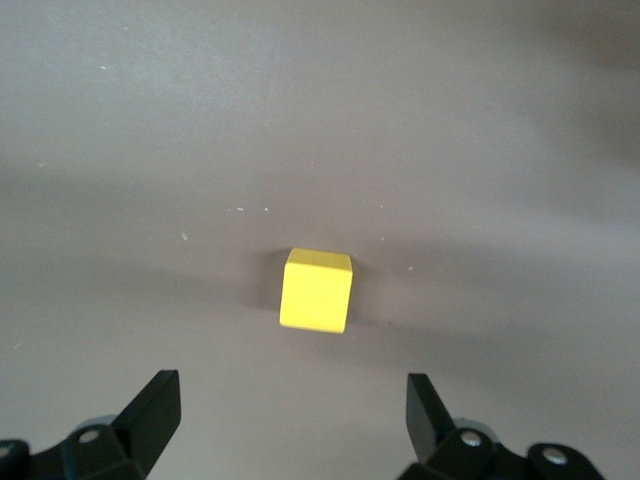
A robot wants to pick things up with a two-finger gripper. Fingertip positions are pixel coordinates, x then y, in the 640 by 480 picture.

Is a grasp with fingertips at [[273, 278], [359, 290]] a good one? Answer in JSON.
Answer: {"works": true}

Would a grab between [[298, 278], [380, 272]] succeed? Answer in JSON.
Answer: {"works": false, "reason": "finger_hits_object"}

